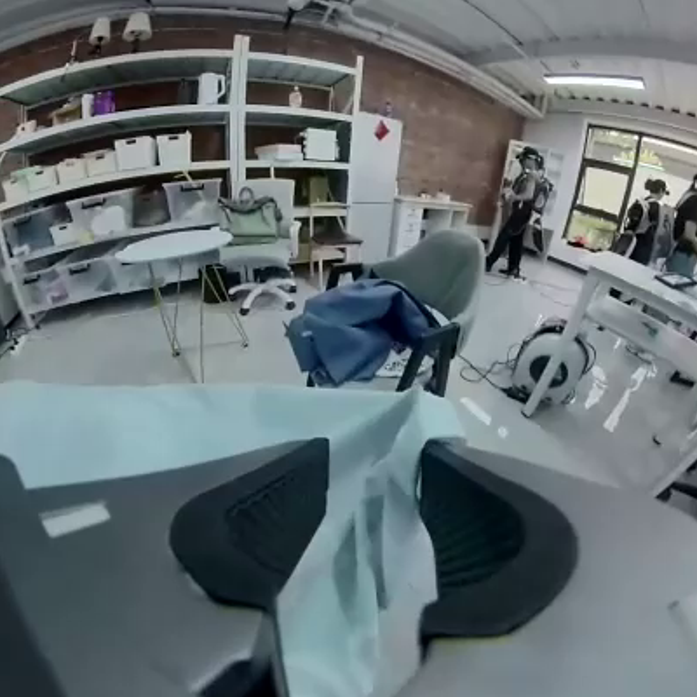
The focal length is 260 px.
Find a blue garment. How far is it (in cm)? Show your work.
Location: (347, 328)
Edge pixels: (302, 370), (403, 287)
Apparent size = √((403 - 302)² + (370 - 287)²) = 131 px
Actual size ≈ 35.1 cm
Depth = focal length · actual size / apparent size = 260 · 35.1 / 131 = 69.7 cm
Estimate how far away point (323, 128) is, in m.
2.317
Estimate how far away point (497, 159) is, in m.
4.158
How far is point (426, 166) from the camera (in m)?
3.495
